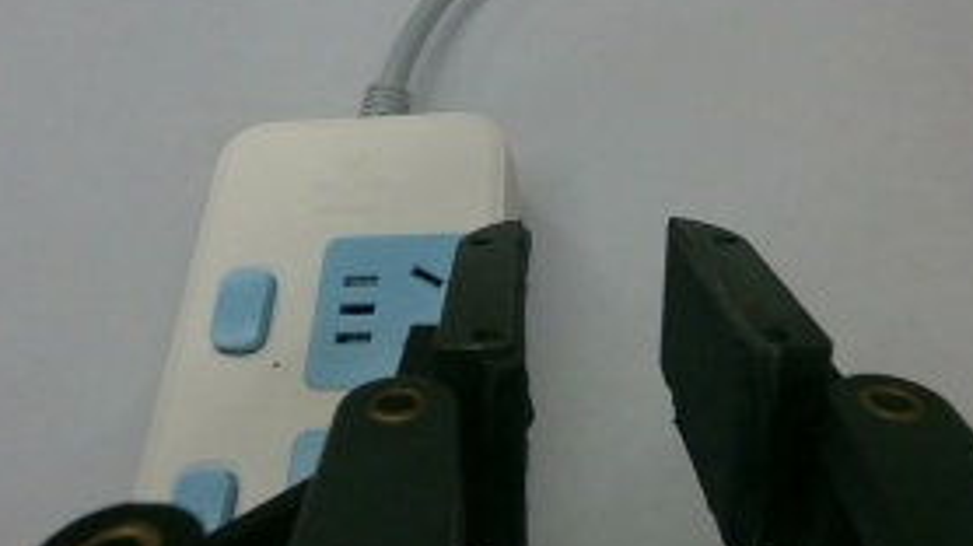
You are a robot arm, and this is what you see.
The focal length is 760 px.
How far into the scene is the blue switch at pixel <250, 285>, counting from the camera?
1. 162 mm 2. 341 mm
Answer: 1
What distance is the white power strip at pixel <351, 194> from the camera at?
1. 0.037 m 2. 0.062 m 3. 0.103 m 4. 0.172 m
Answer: 4
